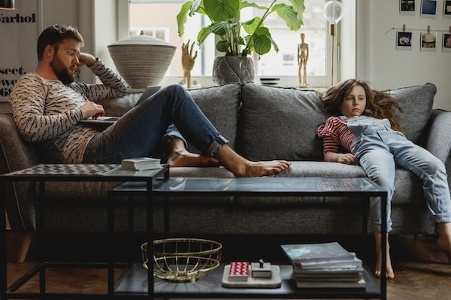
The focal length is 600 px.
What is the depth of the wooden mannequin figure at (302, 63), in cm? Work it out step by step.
Edge pixels: (303, 33), (302, 87)
Physical span ~ 34.9 cm
Span in pixels = sqrt((303 - 302)**2 + (87 - 33)**2) = 54 px
Distance from the camera = focal length * physical span / span in pixels = 600 * 34.9 / 54 = 387.8 cm
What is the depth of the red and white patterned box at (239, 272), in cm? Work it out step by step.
Edge pixels: (228, 271), (248, 271)
Physical span ~ 6.1 cm
Span in pixels = 248 - 228 = 20 px
Distance from the camera = focal length * physical span / span in pixels = 600 * 6.1 / 20 = 183.0 cm
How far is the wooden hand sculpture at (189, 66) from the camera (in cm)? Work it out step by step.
Edge pixels: (189, 40), (188, 88)
Physical span ~ 30.7 cm
Span in pixels = sqrt((189 - 188)**2 + (88 - 40)**2) = 48 px
Distance from the camera = focal length * physical span / span in pixels = 600 * 30.7 / 48 = 383.8 cm
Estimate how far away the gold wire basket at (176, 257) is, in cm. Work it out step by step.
Edge pixels: (141, 260), (221, 260)
Physical span ~ 25.8 cm
Span in pixels = 221 - 141 = 80 px
Distance from the camera = focal length * physical span / span in pixels = 600 * 25.8 / 80 = 193.5 cm
